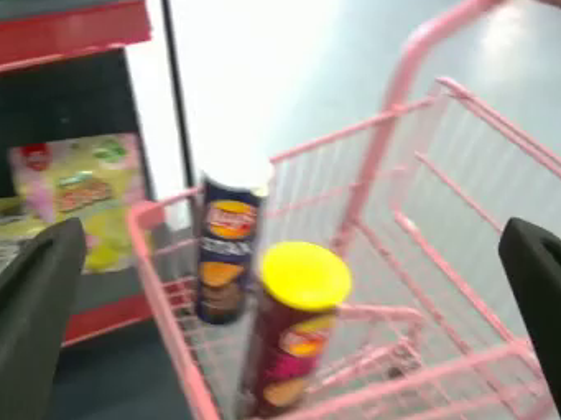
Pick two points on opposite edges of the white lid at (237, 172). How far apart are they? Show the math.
Actual span: about 6.4 cm
Opposite edges: (204, 172), (272, 172)
Span in the image = 272 - 204 = 68 px
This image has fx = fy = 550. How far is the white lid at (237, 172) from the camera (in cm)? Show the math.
Depth = focal length * actual span / span in the image = 550 * 6.4 / 68 = 51.8 cm
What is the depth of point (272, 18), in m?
2.668
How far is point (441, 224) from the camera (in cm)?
173.1
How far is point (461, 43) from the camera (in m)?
2.555
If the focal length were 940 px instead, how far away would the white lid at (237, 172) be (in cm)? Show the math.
Depth = focal length * actual span / span in the image = 940 * 6.4 / 68 = 88.5 cm
